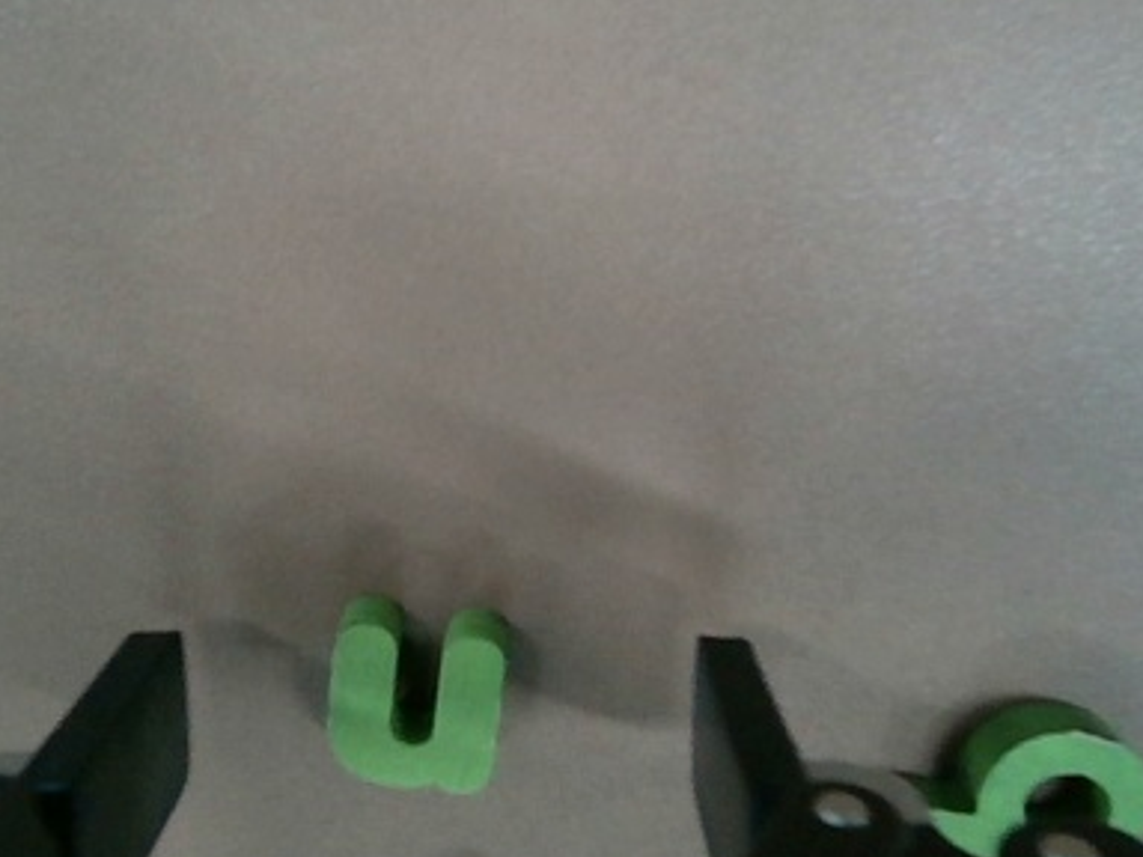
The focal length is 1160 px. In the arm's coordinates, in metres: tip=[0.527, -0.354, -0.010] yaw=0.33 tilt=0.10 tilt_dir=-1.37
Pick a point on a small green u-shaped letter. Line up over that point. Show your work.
Small green u-shaped letter: pixel (415, 760)
Where the gripper would land: (437, 725)
Offset right in the image ≈ -0.002 m
Offset up in the image ≈ 0.002 m
Image right, in the arm's axes = (cos(yaw), sin(yaw)) = (cos(0.33), sin(0.33)) = (0.946, 0.324)
Image up, in the arm's axes = (-sin(yaw), cos(yaw)) = (-0.324, 0.946)
Move = offset right * image right + offset up * image up = -0.002 * (0.946, 0.324) + 0.002 * (-0.324, 0.946) = (-0.003, 0.001) m
Goal = tip + move = (0.527, -0.354) + (-0.003, 0.001) = (0.524, -0.353) m
Distance to move = sqrt((-0.003)^2 + 0.001^2) = 0.003 m
Already lined up (within 0.02 m)? 0.003 < 0.02, so yes
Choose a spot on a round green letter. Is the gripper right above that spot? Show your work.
Round green letter: pixel (1034, 781)
Where the gripper would land: (437, 725)
Offset right in the image ≈ 0.081 m
Offset up in the image ≈ -0.004 m
Image right, in the arm's axes = (cos(yaw), sin(yaw)) = (cos(0.33), sin(0.33)) = (0.946, 0.324)
Image up, in the arm's axes = (-sin(yaw), cos(yaw)) = (-0.324, 0.946)
Move = offset right * image right + offset up * image up = 0.081 * (0.946, 0.324) + (-0.004) * (-0.324, 0.946) = (0.078, 0.022) m
Goal = tip + move = (0.527, -0.354) + (0.078, 0.022) = (0.605, -0.332) m
Distance to move = sqrt(0.078^2 + 0.022^2) = 0.081 m
Lined up (within 0.02 m)? 0.081 >= 0.02, so no
